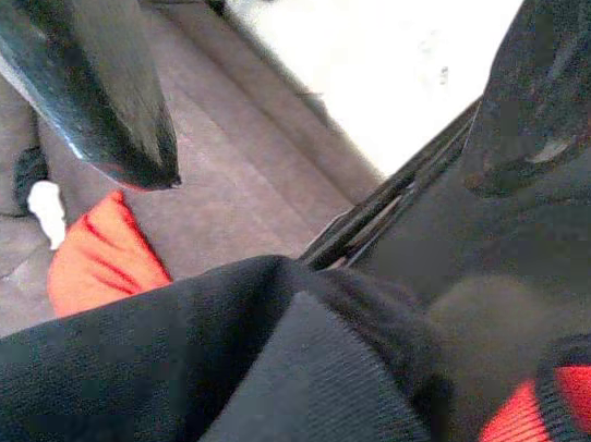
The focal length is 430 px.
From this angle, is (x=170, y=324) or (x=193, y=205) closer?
(x=170, y=324)

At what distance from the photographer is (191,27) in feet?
2.750

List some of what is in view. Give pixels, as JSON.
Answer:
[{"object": "red strip", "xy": [521, 439]}]

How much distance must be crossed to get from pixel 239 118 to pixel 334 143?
0.668 feet

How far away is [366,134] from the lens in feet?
2.878

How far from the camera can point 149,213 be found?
653 mm

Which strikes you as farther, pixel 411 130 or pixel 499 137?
pixel 411 130

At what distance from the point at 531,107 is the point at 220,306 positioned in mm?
68

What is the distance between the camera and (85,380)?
7.1 cm

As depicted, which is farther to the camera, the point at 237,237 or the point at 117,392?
the point at 237,237

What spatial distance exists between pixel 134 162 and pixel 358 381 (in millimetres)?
55

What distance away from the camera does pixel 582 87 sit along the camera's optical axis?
0.064 meters

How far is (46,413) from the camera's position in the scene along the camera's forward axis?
0.225 ft

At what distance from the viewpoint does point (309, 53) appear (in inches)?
35.43

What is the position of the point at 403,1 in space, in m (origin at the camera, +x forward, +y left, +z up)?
(0.733, -0.183, 0.372)

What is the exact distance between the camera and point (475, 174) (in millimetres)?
92

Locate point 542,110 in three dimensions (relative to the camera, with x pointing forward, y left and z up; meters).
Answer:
(0.071, -0.041, 0.018)
